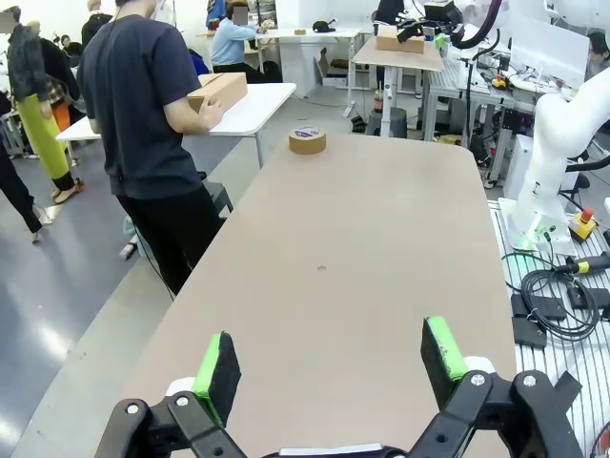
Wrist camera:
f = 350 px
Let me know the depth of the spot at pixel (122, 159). 94.6 centimeters.
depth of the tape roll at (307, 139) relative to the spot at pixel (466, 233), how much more 25.2 centimeters.
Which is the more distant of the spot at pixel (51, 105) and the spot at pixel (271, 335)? The spot at pixel (51, 105).
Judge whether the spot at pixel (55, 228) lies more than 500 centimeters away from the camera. No.
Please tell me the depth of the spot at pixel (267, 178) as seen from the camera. 87.8 centimeters.
